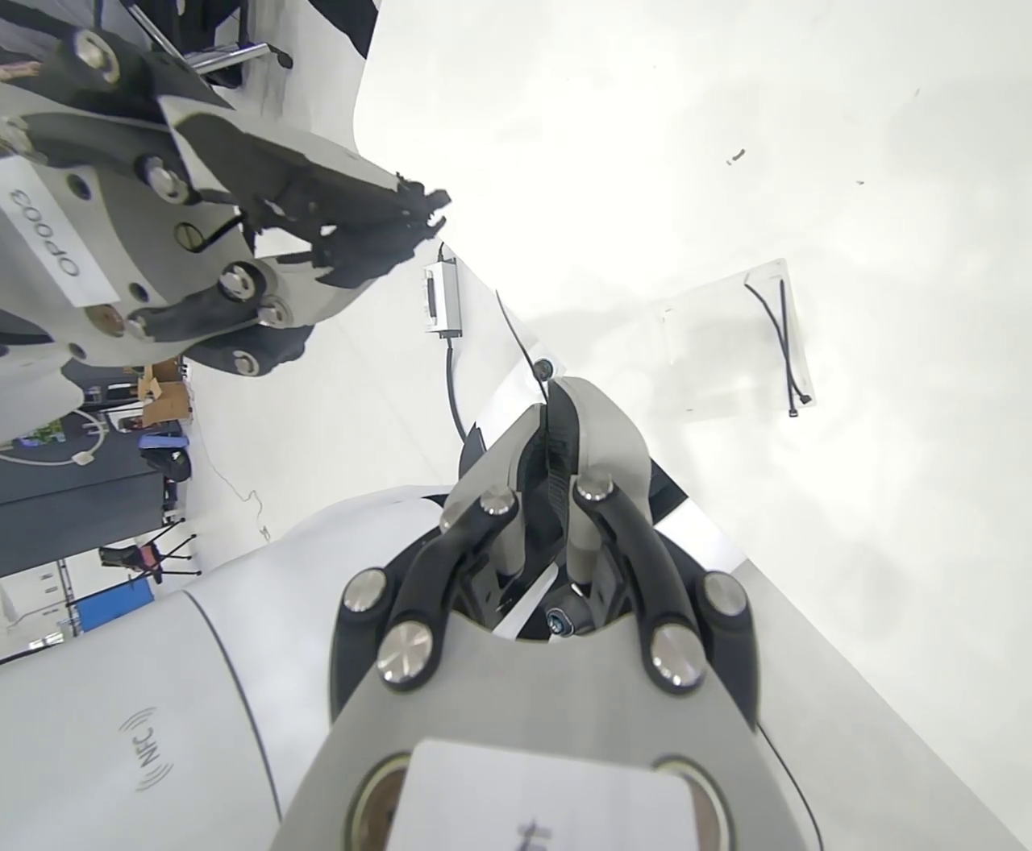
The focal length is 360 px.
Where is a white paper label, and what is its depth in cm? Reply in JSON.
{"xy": [463, 796], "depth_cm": 4.5}
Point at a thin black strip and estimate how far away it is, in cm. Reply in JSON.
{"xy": [184, 589], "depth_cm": 27.8}
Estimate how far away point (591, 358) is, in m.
0.342
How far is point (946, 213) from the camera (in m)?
0.203
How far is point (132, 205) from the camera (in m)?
0.097
